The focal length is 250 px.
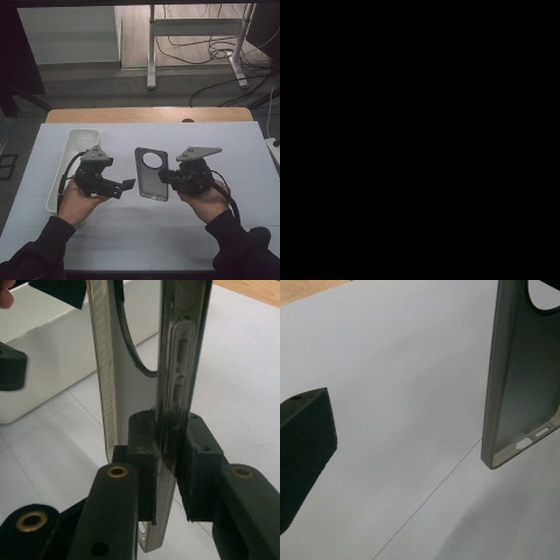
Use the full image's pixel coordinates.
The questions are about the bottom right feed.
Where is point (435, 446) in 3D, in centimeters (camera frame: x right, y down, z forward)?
(1.6, 2.5, 24.2)

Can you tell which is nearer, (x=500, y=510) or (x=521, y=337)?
(x=521, y=337)

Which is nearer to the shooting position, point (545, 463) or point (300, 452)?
point (300, 452)

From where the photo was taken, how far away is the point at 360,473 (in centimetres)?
22.0

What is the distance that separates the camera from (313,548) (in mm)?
186

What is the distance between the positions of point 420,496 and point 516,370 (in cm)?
13.3

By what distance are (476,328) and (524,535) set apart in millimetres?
273

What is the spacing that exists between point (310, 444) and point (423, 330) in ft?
0.950

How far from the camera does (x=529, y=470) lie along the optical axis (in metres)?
0.236

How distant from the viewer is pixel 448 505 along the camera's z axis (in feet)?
0.693

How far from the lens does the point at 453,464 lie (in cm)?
23.3

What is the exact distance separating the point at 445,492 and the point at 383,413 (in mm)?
99

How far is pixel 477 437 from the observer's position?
0.826 ft

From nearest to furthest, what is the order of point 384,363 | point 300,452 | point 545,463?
point 300,452 → point 545,463 → point 384,363

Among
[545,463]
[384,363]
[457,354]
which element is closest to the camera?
[545,463]

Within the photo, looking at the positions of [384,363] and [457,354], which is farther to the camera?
[457,354]

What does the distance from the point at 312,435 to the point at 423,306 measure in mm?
338

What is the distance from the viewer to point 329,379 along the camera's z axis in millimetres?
275

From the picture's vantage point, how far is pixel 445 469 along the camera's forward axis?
0.751ft

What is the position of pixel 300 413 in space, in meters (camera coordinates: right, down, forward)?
(-0.034, -0.002, 0.074)

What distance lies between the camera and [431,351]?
0.316 meters

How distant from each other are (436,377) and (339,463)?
0.143m

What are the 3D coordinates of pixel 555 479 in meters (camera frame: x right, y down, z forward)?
(0.131, 0.058, 0.233)
